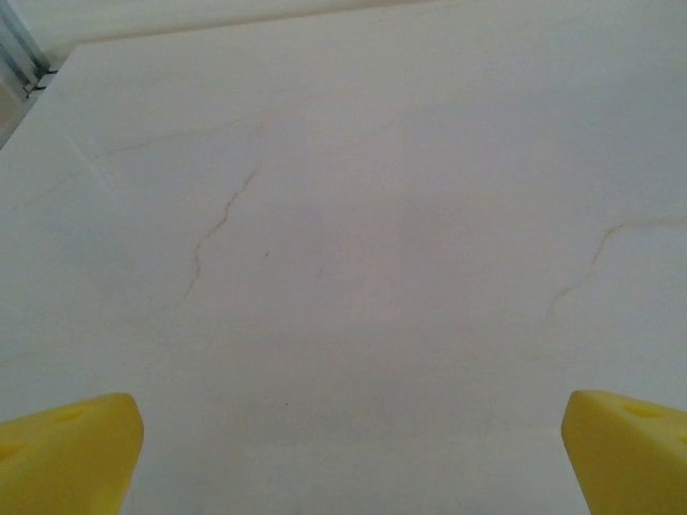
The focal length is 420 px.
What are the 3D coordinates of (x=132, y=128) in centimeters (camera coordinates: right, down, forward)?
(-16.2, -9.8, 32.1)

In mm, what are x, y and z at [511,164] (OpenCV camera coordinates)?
(101, -55, 253)

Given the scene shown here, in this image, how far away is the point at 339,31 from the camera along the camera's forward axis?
0.379 metres

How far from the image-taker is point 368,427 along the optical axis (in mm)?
170

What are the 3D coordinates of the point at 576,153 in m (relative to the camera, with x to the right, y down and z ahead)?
(0.140, -0.062, 0.252)

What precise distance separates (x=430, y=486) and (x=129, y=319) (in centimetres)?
16.3

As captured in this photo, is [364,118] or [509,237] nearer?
[509,237]

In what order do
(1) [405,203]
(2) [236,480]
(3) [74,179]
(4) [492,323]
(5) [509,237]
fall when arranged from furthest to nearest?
(3) [74,179], (1) [405,203], (5) [509,237], (4) [492,323], (2) [236,480]

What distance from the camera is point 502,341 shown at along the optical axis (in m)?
0.186

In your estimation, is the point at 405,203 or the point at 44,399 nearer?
the point at 44,399

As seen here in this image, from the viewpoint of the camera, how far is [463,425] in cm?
16.7

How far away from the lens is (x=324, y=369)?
0.187m

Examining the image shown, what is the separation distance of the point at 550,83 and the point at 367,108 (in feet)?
0.431

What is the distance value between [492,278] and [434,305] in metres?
0.033

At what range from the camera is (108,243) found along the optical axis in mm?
249

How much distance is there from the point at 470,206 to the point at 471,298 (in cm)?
6.0

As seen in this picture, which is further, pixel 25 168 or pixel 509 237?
pixel 25 168

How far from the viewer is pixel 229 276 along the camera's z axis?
0.736 feet

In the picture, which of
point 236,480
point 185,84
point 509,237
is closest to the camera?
point 236,480

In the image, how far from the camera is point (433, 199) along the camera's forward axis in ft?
0.796

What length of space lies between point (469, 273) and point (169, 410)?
15.3 cm

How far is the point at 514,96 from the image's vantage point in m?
0.293

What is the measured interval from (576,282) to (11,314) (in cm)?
29.1
